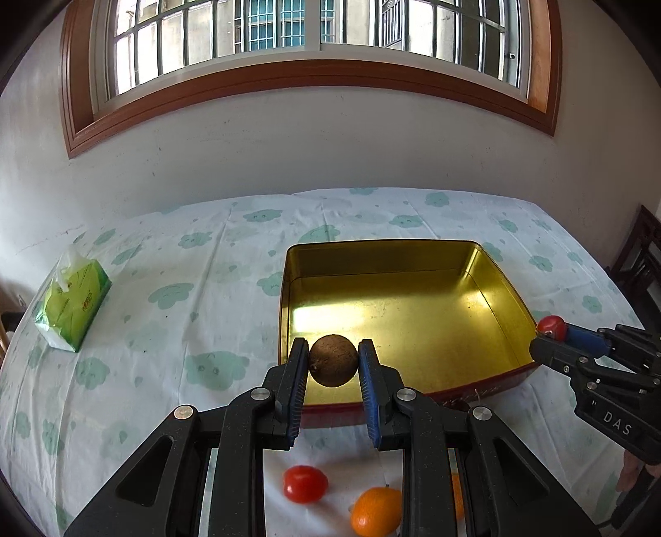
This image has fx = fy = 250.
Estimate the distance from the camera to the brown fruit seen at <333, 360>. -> ~0.109 m
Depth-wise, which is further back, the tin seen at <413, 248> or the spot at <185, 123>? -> the spot at <185, 123>
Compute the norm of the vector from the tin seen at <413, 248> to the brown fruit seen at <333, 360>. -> ~0.214 m
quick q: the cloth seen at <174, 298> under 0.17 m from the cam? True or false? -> false
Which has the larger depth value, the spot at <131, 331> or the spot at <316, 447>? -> the spot at <131, 331>
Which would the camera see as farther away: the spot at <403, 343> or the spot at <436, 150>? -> the spot at <436, 150>
